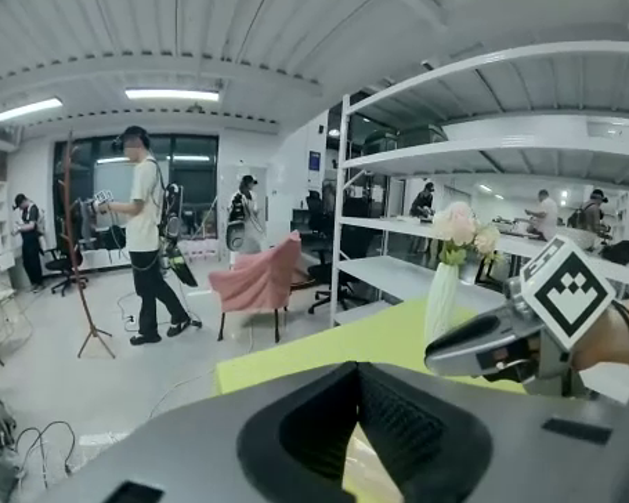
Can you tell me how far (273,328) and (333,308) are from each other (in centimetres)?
61.4

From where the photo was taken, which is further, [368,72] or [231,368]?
[368,72]

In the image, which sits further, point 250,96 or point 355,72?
point 250,96

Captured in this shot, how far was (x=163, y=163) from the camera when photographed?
149.13 inches

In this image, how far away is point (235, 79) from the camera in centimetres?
225.9

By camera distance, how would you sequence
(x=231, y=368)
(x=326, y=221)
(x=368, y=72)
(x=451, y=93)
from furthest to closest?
(x=326, y=221), (x=368, y=72), (x=451, y=93), (x=231, y=368)

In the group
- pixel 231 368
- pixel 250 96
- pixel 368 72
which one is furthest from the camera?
pixel 250 96

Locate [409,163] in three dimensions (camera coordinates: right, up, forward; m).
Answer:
(0.597, 0.577, 1.202)

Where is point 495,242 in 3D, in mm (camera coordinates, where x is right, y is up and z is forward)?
(370, 23, 334)

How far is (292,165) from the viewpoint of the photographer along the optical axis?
4655 mm

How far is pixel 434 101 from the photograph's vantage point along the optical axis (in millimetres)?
1067

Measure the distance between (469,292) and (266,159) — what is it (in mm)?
4482

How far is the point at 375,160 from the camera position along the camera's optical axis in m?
1.236

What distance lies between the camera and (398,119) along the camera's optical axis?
4.799 feet

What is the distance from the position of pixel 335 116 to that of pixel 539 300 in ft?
20.093

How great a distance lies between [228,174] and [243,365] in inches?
163.57

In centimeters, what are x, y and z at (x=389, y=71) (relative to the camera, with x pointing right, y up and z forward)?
(73.2, 200.0, 179.7)

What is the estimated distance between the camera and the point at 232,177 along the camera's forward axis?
3.912m

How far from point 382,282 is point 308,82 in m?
3.000

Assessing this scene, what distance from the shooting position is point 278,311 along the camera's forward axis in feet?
7.345

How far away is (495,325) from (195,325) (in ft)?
7.351

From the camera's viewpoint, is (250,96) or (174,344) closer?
(174,344)

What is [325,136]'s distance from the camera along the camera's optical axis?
15.997ft
